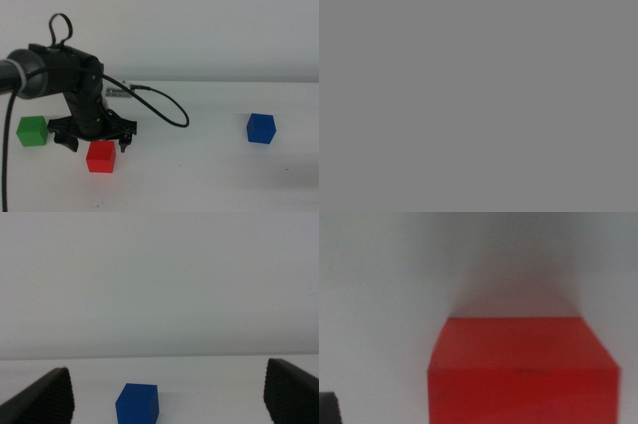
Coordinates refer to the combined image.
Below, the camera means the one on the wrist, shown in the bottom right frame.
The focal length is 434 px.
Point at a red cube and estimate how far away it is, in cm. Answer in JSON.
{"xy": [521, 396], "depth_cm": 10.8}
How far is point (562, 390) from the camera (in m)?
0.108
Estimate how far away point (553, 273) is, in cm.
14.9
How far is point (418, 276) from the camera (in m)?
0.151
